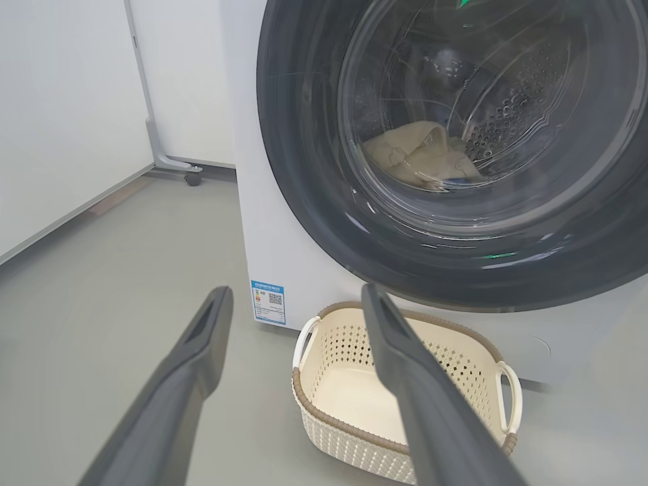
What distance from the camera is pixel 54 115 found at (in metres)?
0.78

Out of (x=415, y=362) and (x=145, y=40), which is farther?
(x=145, y=40)

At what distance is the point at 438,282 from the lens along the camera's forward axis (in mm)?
486

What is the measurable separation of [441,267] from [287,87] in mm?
319

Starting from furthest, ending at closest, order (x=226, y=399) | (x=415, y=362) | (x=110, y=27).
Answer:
1. (x=110, y=27)
2. (x=226, y=399)
3. (x=415, y=362)

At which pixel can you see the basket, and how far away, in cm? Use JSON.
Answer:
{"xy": [466, 364], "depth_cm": 52.7}

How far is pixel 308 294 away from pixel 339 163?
0.25m

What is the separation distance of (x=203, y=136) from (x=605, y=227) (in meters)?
1.08

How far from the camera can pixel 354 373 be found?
0.61m

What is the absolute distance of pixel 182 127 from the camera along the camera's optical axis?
1.11m

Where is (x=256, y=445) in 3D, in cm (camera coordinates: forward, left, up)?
(47.8, 10.2, -31.0)

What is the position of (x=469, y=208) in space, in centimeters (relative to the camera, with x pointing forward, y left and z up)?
(48.5, -20.3, 4.8)

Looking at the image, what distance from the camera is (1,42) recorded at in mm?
616

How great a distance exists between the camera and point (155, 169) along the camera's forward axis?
44.14 inches

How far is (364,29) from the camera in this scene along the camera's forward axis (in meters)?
0.41

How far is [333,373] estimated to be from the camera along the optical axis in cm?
59.9

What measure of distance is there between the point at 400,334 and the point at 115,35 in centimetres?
119.4

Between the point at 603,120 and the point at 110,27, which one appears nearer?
the point at 603,120

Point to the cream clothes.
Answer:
(412, 154)
